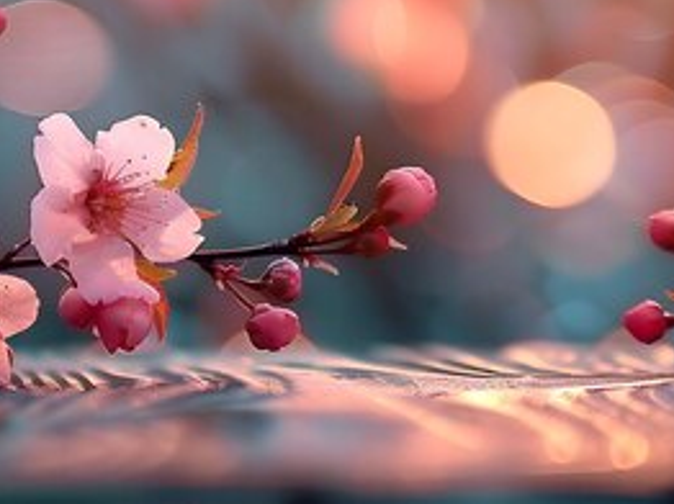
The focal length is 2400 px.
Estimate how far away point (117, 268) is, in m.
0.435
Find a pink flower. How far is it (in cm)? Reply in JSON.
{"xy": [109, 207], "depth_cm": 43.9}
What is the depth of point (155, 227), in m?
0.437
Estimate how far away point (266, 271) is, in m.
0.449
